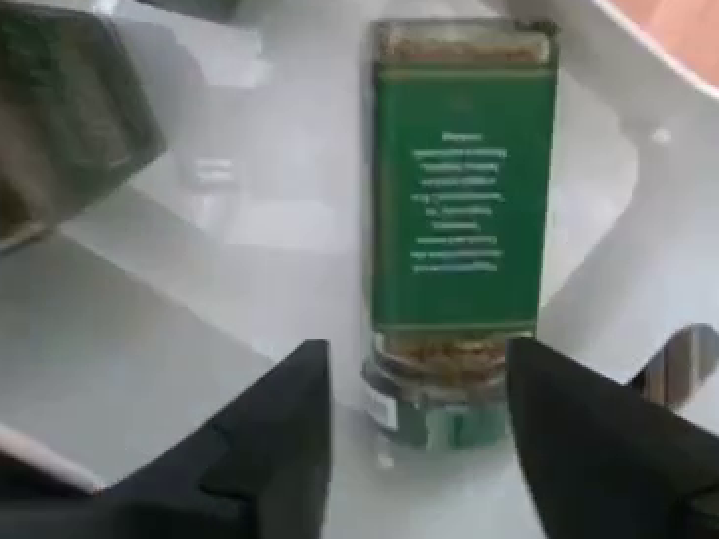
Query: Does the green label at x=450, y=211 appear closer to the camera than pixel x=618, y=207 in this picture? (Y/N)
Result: Y
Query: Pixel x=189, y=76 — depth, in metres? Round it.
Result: 0.19 m
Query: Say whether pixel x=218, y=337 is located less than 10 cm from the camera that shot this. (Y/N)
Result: N
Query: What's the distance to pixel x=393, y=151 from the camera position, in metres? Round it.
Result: 0.15 m
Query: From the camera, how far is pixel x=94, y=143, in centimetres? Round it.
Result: 14 cm
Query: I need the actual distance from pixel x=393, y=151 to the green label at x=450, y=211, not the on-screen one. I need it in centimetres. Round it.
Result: 2 cm
